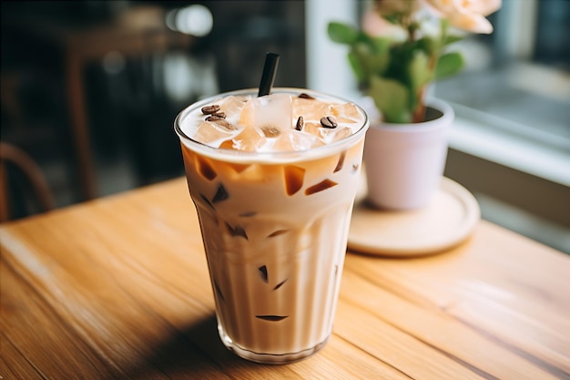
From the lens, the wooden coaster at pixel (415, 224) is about 617 mm away.
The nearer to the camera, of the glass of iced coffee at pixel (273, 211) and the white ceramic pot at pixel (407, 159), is the glass of iced coffee.
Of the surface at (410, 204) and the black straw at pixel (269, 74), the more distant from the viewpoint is the surface at (410, 204).
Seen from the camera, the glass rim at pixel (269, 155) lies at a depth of 446 mm.
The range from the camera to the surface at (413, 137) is 606 mm.
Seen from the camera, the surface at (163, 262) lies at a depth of 592 mm.
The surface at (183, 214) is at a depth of 655 mm.
